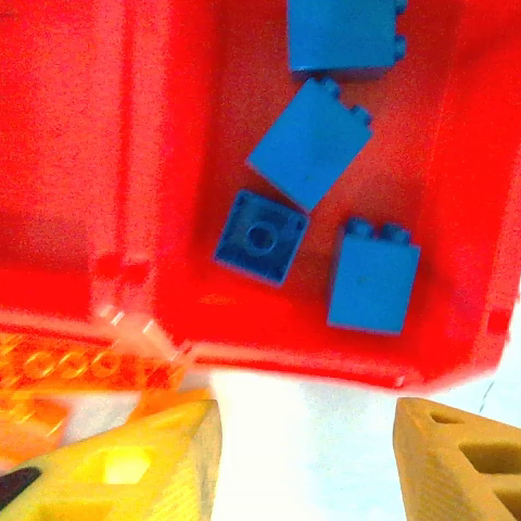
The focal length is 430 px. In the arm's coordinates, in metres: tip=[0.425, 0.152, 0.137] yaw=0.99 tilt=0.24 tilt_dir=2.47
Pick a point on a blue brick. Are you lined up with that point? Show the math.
Blue brick: at (376, 268)
Where the gripper would land: (300, 282)
Gap right in the picture: about 0.030 m
Gap up in the picture: about 0.014 m
Picture right, in the arm's axes = (cos(yaw), sin(yaw)) = (cos(0.99), sin(0.99)) = (0.549, 0.836)
Picture up, in the arm's axes = (-sin(yaw), cos(yaw)) = (-0.836, 0.549)
Move = gap right * picture right + gap up * picture up = 0.030 * (0.549, 0.836) + 0.014 * (-0.836, 0.549) = (0.005, 0.033) m
Target = tip + move = (0.425, 0.152) + (0.005, 0.033) = (0.430, 0.185) m
Distance to move = sqrt(0.005^2 + 0.033^2) = 0.033 m
Lined up (within 0.02 m)? 0.033 >= 0.02, so no
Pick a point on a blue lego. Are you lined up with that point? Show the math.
Blue lego: at (318, 136)
Where the gripper would land: (300, 282)
Gap right in the picture: about 0.007 m
Gap up in the picture: about 0.066 m
Picture right, in the arm's axes = (cos(yaw), sin(yaw)) = (cos(0.99), sin(0.99)) = (0.549, 0.836)
Picture up, in the arm's axes = (-sin(yaw), cos(yaw)) = (-0.836, 0.549)
Move = gap right * picture right + gap up * picture up = 0.007 * (0.549, 0.836) + 0.066 * (-0.836, 0.549) = (-0.051, 0.042) m
Target = tip + move = (0.425, 0.152) + (-0.051, 0.042) = (0.374, 0.194) m
Distance to move = sqrt((-0.051)^2 + 0.042^2) = 0.066 m
Lined up (within 0.02 m)? 0.066 >= 0.02, so no
